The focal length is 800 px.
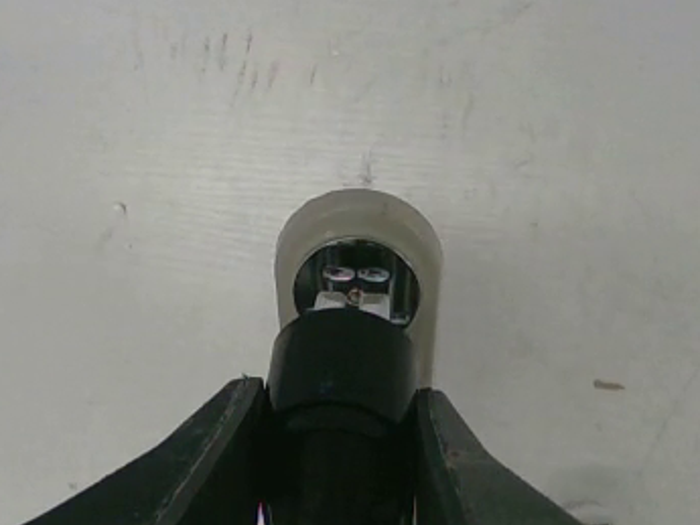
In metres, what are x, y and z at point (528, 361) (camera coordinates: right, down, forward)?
(0.070, 0.039, 0.310)

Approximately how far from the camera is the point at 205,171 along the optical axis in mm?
315

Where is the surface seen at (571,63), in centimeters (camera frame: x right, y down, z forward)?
(8.4, -7.5, 30.6)

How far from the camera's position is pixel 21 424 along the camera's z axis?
322 millimetres

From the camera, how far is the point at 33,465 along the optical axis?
1.057ft

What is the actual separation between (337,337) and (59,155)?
0.700ft

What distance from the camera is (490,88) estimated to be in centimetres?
30.8

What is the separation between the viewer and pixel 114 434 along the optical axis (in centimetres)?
32.0

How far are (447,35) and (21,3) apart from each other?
166 millimetres

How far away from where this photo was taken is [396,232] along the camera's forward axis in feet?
0.630

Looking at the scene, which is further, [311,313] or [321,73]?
[321,73]

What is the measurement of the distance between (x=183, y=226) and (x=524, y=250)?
5.24 inches

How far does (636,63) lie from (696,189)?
0.053 metres

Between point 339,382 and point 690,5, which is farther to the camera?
point 690,5

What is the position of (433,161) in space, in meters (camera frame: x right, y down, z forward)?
(0.032, -0.039, 0.310)

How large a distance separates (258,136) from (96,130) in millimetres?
64

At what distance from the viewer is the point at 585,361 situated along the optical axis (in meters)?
0.309

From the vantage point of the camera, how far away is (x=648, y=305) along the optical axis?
0.307 meters

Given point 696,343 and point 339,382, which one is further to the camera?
point 696,343

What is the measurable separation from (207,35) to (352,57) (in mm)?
56

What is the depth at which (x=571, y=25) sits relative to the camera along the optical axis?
305mm
